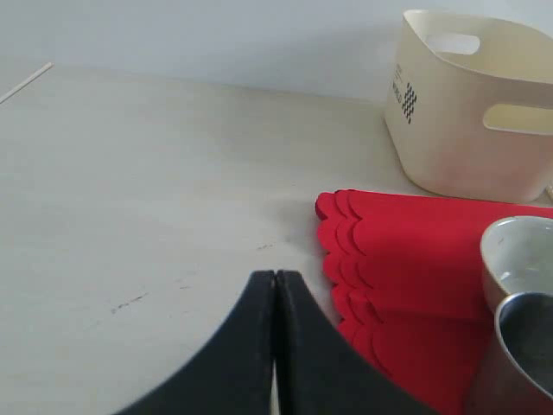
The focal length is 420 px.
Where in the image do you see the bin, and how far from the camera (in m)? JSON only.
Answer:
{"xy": [471, 107], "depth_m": 0.398}

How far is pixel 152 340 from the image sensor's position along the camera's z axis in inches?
11.65

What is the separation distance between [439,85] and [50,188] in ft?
1.29

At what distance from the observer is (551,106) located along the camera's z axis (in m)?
0.39

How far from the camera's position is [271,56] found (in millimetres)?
640

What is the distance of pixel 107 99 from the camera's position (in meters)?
0.59

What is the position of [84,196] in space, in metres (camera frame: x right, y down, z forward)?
(-0.185, 0.008, 0.415)

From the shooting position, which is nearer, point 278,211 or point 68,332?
point 68,332

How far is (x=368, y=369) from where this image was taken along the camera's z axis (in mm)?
72

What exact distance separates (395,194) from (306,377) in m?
0.42

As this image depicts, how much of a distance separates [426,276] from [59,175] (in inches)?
14.43

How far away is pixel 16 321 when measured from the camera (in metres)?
0.30

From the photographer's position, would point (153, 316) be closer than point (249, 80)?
Yes

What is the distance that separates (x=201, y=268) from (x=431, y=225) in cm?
21.3

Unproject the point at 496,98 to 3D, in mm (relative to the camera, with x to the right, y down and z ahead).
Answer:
(200, -81, 387)

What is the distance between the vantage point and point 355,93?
66.4cm

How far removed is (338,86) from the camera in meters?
0.66
